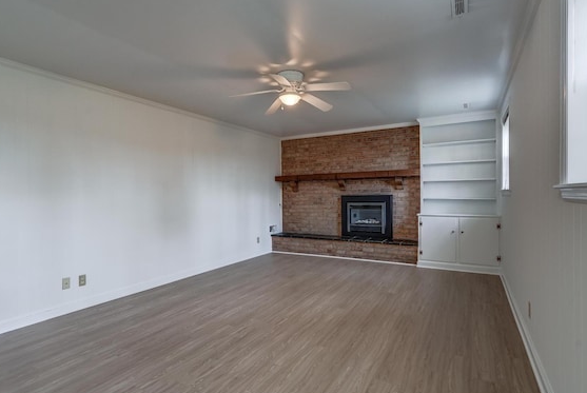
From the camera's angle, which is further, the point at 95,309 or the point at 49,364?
the point at 95,309

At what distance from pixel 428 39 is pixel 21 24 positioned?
319 centimetres

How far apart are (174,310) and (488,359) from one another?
9.67 ft

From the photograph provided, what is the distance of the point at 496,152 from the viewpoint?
4925 mm

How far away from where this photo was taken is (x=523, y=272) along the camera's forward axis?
9.10ft

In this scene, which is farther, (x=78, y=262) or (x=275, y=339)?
(x=78, y=262)

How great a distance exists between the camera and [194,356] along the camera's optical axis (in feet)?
7.86

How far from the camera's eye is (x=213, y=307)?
3.44 meters

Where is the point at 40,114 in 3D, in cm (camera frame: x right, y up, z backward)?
(-261, 85, -312)

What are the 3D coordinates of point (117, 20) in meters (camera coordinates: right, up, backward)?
(-1.30, 1.29, -2.24)

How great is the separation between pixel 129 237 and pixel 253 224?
261cm

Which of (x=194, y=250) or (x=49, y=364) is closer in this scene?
(x=49, y=364)

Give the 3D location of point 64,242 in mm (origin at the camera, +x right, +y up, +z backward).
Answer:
(-2490, -503, -3298)

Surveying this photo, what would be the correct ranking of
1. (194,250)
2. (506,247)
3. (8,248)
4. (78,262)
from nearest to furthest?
(8,248)
(78,262)
(506,247)
(194,250)

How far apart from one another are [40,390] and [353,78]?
3.76 m

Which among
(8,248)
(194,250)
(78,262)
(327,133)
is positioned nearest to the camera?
(8,248)

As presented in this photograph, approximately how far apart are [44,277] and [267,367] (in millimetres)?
2571

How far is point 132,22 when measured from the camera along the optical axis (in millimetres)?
2271

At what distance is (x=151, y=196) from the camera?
423 centimetres

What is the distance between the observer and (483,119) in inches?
200

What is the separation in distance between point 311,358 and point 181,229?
10.0 ft

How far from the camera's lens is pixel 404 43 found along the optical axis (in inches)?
105

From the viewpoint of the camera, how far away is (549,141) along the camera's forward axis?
5.88 ft
